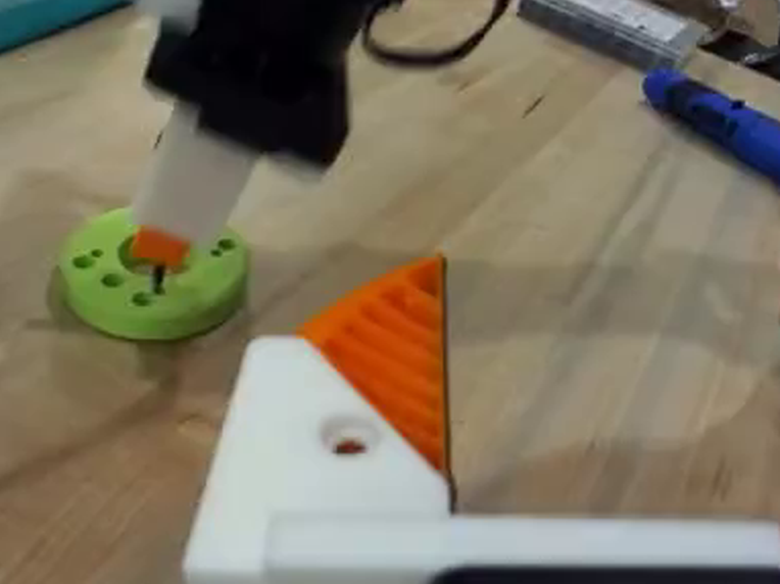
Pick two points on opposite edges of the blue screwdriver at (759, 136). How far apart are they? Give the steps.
True size ~ 4.4 cm
Edge pixels: (745, 163), (769, 118)
Apparent size = sqrt((769 - 745)**2 + (163 - 118)**2) = 51 px
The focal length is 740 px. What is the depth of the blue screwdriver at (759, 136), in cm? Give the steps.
Depth = focal length * true size / apparent size = 740 * 4.4 / 51 = 63.8 cm
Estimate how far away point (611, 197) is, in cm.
57.3
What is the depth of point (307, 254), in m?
0.43
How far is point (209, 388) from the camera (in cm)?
34.2
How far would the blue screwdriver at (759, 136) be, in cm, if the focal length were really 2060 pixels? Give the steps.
Depth = focal length * true size / apparent size = 2060 * 4.4 / 51 = 177.7 cm
